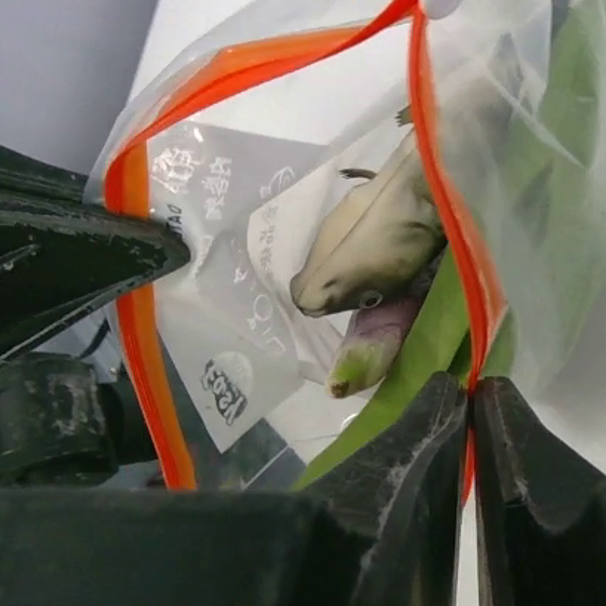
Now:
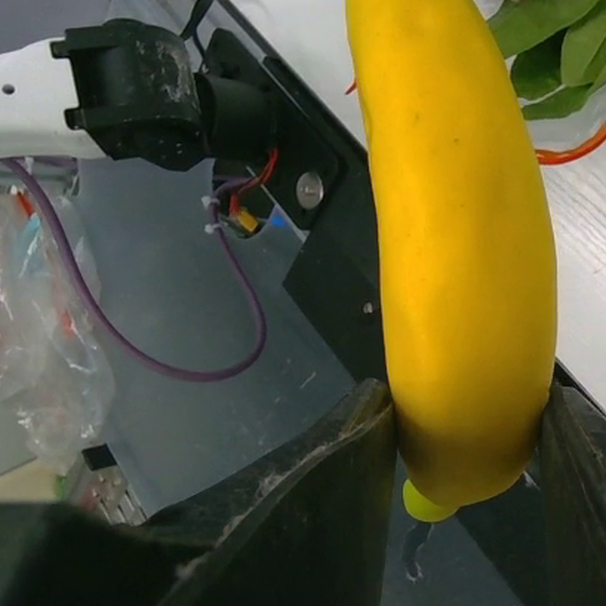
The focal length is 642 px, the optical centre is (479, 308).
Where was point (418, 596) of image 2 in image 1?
out of view
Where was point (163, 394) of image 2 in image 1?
out of view
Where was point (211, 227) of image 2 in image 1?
hidden
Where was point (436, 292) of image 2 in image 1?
out of view
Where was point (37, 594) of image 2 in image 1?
on the gripper
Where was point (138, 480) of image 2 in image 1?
out of view
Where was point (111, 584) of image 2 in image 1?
on the gripper
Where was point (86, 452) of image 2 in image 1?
out of view
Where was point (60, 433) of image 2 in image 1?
out of view
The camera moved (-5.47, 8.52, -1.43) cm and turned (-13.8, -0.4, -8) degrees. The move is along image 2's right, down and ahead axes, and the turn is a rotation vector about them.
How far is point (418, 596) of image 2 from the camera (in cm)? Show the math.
In image 1: out of view, so can't triangulate
Depth by eye ≈ 48.6 cm
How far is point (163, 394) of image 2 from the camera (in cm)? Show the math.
In image 1: out of view, so can't triangulate
Depth by eye ≈ 68.0 cm
